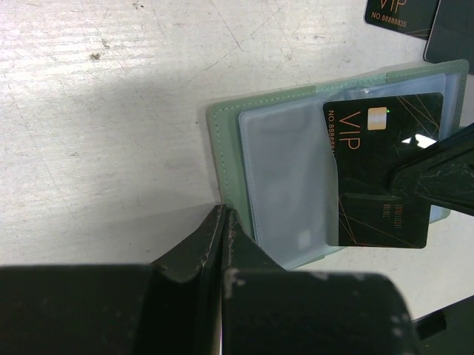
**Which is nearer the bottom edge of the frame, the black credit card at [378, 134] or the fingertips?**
The fingertips are closer to the bottom edge than the black credit card at [378, 134].

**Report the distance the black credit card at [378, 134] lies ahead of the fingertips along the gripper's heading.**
Still 0.029 meters.

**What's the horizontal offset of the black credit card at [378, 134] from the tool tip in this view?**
Something like 0.076 meters to the right.

